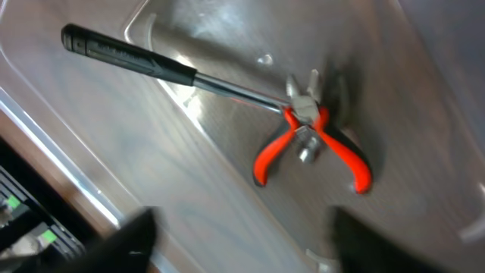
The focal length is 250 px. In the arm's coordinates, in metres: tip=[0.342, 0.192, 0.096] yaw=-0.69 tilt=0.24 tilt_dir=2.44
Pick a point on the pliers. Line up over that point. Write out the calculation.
Pliers: pixel (307, 112)
Where the gripper would land: (275, 123)
Gap right in the image ~ 0.023 m
Gap up in the image ~ 0.021 m
Image right, in the arm's axes = (cos(yaw), sin(yaw)) = (cos(-0.69), sin(-0.69)) = (0.771, -0.637)
Image up, in the arm's axes = (-sin(yaw), cos(yaw)) = (0.637, 0.771)
Move = gap right * image right + gap up * image up = 0.023 * (0.771, -0.637) + 0.021 * (0.637, 0.771) = (0.031, 0.002) m
Goal = tip + move = (0.342, 0.192) + (0.031, 0.002) = (0.373, 0.194) m
Length of the move = sqrt(0.031**2 + 0.002**2) = 0.031 m
Lined up before moving (within 0.02 m)? 0.031 >= 0.02, so no
